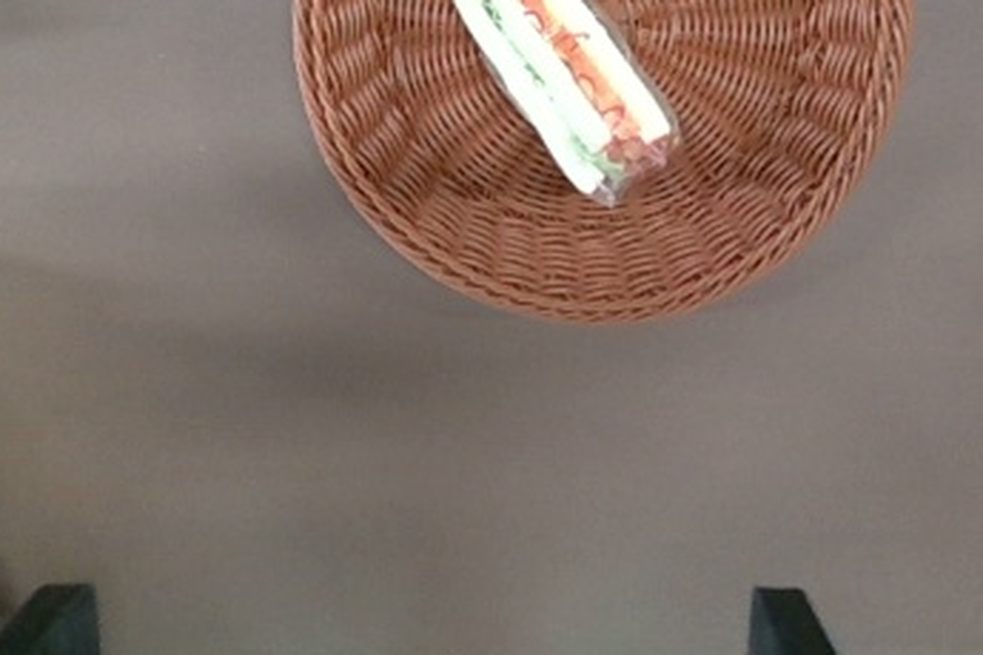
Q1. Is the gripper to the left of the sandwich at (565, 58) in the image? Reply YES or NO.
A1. YES

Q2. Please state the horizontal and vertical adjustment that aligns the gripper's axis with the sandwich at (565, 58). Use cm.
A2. 3.6 cm to the right, 8.2 cm up

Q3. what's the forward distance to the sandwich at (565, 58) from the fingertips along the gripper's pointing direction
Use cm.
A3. about 34.3 cm

